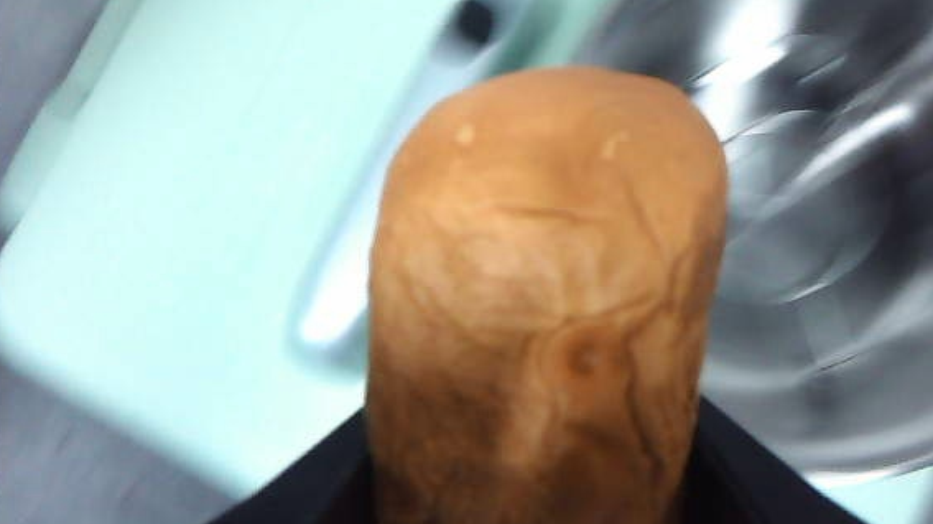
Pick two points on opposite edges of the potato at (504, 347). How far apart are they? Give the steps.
Actual size ≈ 4.2 cm
Edge pixels: (370, 343), (704, 354)
Size in pixels = sqrt((704 - 370)^2 + (354 - 343)^2) = 334 px
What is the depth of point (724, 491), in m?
0.088
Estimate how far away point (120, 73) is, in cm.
28.7
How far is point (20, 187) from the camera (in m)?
0.290
